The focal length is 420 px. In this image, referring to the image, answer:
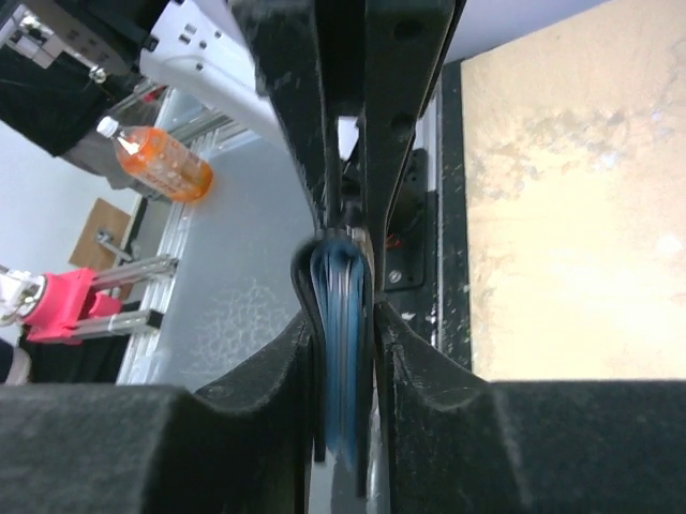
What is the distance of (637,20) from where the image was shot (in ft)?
1.560

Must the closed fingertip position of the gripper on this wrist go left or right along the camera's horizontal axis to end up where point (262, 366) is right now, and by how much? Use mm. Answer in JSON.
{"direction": "left", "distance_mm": 17}

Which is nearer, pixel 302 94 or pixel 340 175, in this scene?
pixel 302 94

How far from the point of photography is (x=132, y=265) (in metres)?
0.826

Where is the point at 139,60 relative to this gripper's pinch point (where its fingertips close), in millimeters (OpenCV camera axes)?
(-171, -181, 190)

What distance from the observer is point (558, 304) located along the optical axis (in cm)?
39.9

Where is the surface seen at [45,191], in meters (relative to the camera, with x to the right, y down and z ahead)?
(-1.715, -0.403, 2.340)

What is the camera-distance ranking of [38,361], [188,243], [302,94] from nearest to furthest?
[302,94] < [188,243] < [38,361]

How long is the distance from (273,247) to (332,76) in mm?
539

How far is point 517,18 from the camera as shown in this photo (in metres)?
0.572

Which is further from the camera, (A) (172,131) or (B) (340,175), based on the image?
(A) (172,131)

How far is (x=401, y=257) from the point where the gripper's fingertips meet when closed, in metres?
0.368

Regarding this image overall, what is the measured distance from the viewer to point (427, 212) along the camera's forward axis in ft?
1.712

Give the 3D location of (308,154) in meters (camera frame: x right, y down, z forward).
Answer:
(-0.014, -0.037, 0.144)

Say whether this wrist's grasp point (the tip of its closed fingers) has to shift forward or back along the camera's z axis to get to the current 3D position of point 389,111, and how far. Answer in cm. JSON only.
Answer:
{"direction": "back", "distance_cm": 1.9}

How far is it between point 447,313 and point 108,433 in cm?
44.8

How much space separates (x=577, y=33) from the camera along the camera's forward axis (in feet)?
1.685

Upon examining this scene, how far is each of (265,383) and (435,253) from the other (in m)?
0.438

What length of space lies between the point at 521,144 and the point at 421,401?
0.498 m

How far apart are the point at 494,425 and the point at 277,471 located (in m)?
0.043

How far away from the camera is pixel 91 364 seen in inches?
40.10

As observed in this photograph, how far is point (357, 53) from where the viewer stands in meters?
0.122

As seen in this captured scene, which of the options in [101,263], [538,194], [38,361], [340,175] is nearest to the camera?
[340,175]

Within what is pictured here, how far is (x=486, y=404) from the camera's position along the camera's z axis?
41mm

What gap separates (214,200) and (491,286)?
56.0 cm

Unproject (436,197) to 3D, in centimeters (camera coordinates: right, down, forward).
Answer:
(10.9, -8.2, 53.1)

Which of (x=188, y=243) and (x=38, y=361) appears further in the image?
(x=38, y=361)
